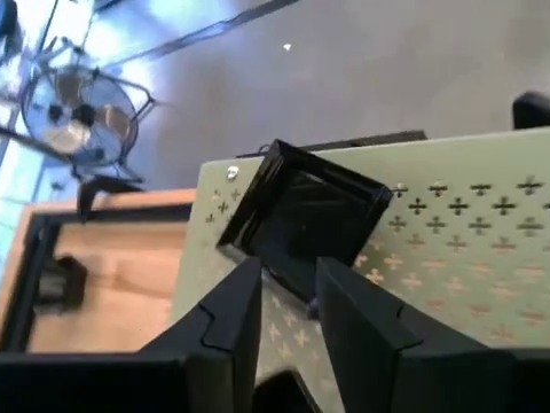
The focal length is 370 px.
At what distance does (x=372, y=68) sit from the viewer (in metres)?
1.427

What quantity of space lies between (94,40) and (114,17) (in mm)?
265

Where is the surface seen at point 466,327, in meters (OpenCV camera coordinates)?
(0.071, 0.045, 0.141)

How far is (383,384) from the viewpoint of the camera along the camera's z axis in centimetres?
6.4

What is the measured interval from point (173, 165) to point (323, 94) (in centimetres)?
86.5

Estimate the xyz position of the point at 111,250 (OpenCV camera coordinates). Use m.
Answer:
(-0.238, 0.064, 0.530)

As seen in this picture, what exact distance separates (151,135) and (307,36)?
1.028m

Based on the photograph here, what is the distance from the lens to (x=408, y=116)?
128.6 cm

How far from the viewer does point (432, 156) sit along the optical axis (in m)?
0.165

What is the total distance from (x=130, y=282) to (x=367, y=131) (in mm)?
1080

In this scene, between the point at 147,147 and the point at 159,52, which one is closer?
the point at 147,147

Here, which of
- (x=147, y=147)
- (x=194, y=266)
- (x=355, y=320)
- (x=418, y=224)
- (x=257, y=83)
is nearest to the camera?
(x=355, y=320)

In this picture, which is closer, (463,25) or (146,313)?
(146,313)

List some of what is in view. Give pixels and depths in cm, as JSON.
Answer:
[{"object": "small glossy black square dish", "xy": [306, 218], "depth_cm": 17.0}, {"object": "pale green perforated board", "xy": [503, 251], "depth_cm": 14.1}]

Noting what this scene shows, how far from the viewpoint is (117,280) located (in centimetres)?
50.3

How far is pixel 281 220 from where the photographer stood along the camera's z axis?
177 millimetres

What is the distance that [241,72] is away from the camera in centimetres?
184.5

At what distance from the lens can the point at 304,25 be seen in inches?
66.90
